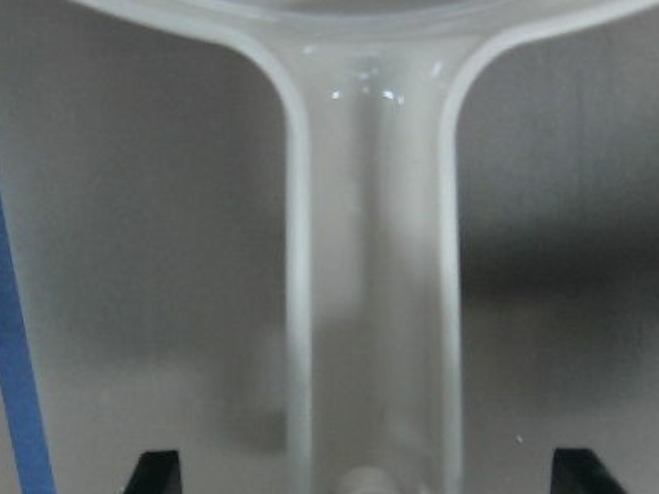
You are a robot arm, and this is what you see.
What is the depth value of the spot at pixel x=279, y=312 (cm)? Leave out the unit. 21.5
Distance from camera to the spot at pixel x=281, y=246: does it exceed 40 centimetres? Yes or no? no
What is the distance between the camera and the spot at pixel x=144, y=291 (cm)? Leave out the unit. 21.2
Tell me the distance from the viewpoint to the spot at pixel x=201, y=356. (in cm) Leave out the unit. 21.6
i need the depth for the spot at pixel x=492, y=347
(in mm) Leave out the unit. 220
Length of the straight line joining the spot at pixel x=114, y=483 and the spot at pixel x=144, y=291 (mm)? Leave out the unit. 58
